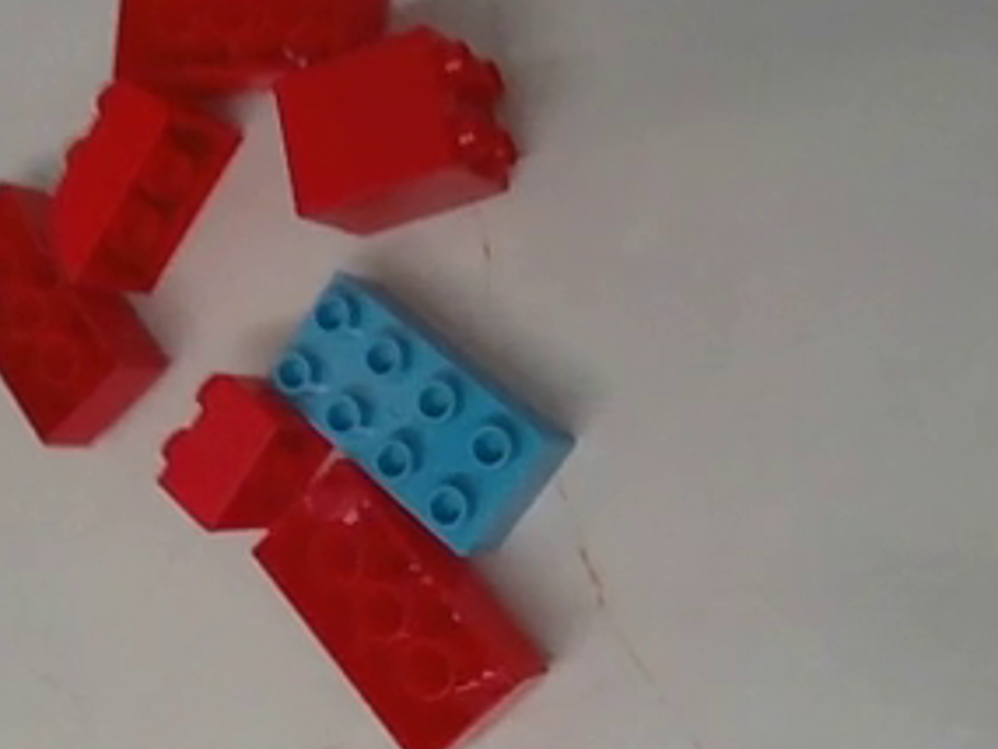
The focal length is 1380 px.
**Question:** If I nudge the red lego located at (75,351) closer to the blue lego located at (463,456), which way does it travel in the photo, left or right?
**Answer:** Right.

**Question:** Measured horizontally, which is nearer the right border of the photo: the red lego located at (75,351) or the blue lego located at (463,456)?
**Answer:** The blue lego.

